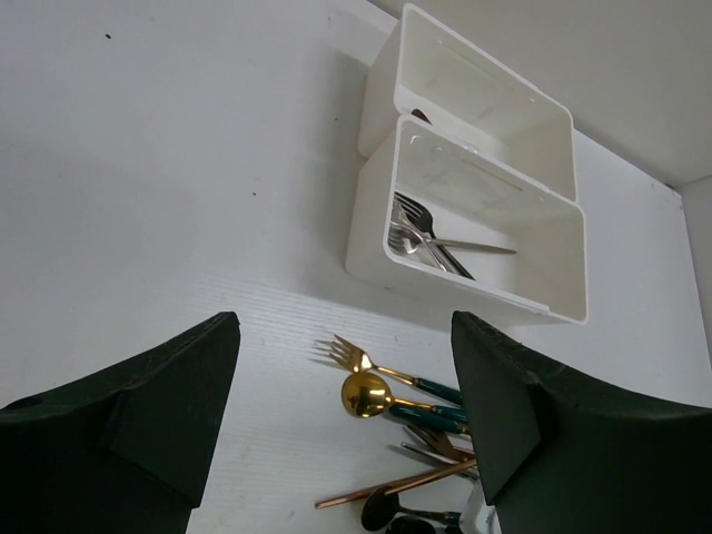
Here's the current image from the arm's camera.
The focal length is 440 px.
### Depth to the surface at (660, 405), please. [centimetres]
6.7 cm

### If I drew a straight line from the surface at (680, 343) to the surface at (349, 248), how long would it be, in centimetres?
64.5 cm

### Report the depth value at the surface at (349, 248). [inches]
17.0 in

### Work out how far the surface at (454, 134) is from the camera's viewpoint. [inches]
22.1 in

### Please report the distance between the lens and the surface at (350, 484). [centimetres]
38.0 cm

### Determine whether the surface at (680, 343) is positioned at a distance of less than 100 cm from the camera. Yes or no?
yes

